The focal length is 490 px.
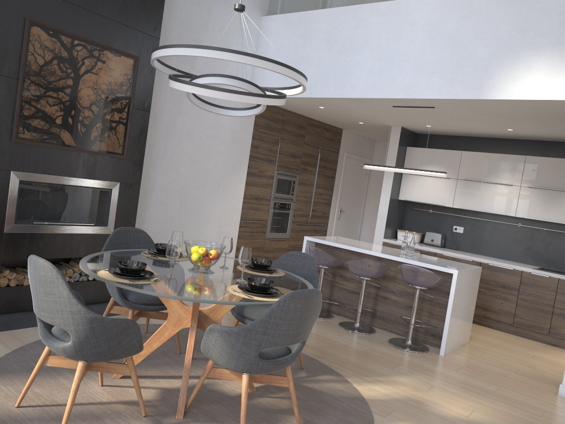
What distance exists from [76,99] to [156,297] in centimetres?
197

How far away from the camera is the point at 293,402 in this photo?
9.42 ft

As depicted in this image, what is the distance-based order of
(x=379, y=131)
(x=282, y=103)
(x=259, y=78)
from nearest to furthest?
(x=282, y=103)
(x=259, y=78)
(x=379, y=131)

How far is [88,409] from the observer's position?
109 inches

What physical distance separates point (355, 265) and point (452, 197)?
97.8 inches

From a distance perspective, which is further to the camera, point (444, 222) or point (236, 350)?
point (444, 222)

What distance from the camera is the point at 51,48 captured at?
13.3 ft

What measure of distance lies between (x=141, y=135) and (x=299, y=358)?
105 inches

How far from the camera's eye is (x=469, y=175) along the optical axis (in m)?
6.73

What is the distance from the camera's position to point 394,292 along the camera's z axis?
531 centimetres

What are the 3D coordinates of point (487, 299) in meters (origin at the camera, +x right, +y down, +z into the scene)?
(2.62, 1.12, 6.25)

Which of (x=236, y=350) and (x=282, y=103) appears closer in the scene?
(x=236, y=350)

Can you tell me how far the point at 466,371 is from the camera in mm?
4418

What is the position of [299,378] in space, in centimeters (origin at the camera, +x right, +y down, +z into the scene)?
(13, 124, 366)

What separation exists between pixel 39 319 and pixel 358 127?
6.10m

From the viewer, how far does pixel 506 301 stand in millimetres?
6106

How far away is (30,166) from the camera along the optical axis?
4.09 m

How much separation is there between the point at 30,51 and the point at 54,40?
0.23 meters

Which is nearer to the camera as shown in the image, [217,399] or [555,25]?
[217,399]

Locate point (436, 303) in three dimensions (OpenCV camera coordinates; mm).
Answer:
(1584, 944, 5027)

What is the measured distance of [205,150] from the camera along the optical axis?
237 inches

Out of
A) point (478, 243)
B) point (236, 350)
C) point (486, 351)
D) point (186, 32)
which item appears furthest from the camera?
point (478, 243)

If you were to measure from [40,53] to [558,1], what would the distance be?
445 cm
